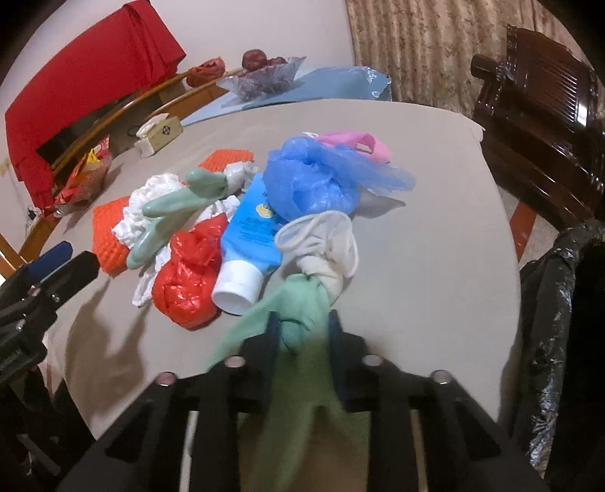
Q: Give the pixel coordinates of a green glove.
A: (299, 322)
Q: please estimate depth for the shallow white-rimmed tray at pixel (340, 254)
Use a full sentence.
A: No shallow white-rimmed tray in view, so I can't say.
